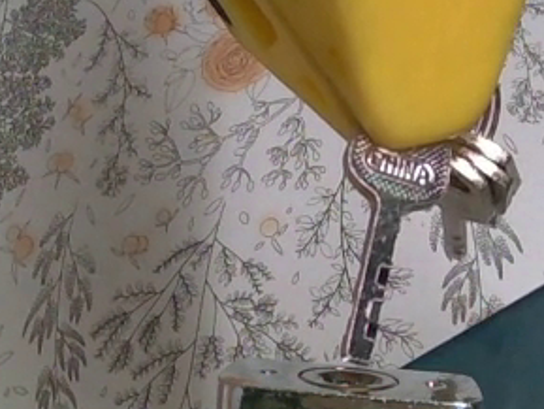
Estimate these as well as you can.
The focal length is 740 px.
How far is the surface at (307, 281) to the surface at (467, 279)? A rough figure will do. -> roughly 68 millimeters
What's the distance to the surface at (144, 166) from the camera position? A rough figure will do. -> roughly 370 millimeters
please estimate depth for the surface at (383, 21)
A rough figure will do. -> roughly 81 millimeters
The surface at (174, 249): less than 770 millimeters from camera? Write 1 for yes and 0 for no. -> 1
which one closer to camera, the surface at (467, 279) or the surface at (78, 289)? -> the surface at (467, 279)
